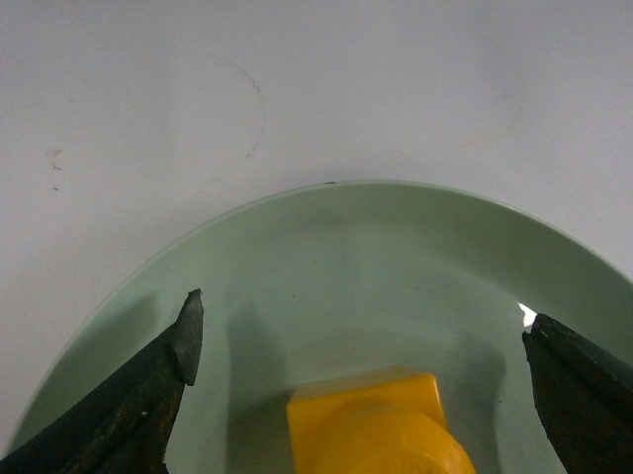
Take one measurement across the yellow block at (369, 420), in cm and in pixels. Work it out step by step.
True size ~ 3.7 cm
Endpoints: (288, 420), (446, 420)
Apparent size = 446 - 288 = 158 px
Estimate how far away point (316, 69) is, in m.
0.147
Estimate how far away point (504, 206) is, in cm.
10.6
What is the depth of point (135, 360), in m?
0.078
